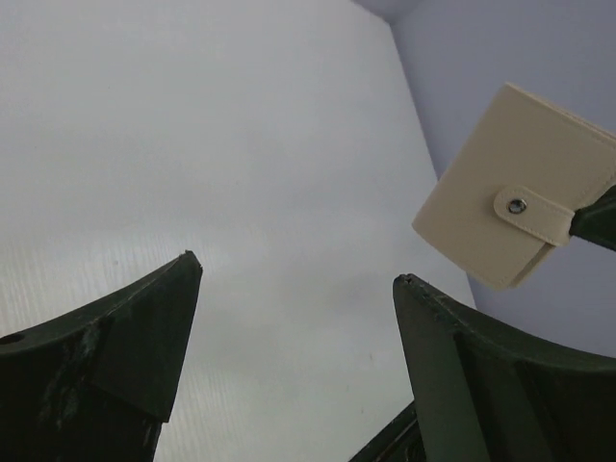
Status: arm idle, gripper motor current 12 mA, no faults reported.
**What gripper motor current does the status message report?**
12 mA

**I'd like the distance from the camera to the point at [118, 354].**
9 cm

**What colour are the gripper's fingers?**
Black

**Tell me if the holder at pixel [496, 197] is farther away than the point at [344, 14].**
no

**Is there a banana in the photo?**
No

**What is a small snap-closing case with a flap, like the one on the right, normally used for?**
Holding small items such as cards

